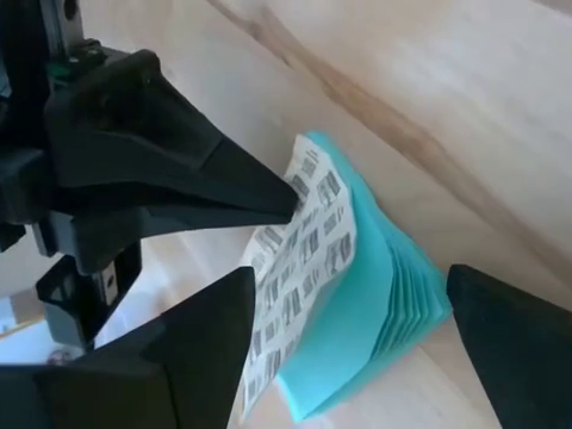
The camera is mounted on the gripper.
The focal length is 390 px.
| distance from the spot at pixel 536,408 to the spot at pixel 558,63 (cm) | 6 |
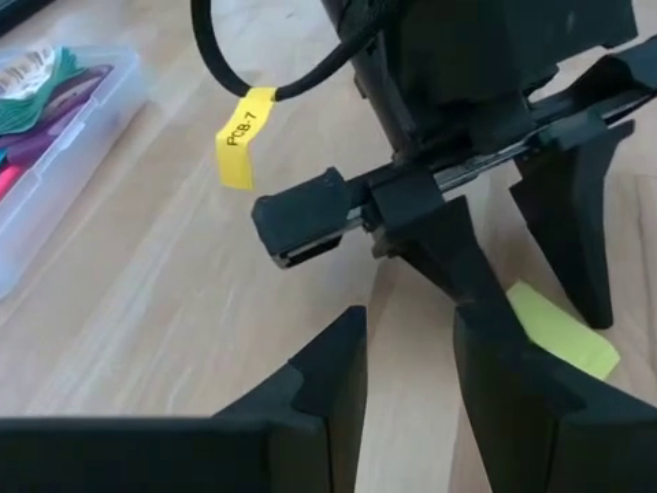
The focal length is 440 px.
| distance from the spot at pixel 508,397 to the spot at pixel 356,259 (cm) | 15 |
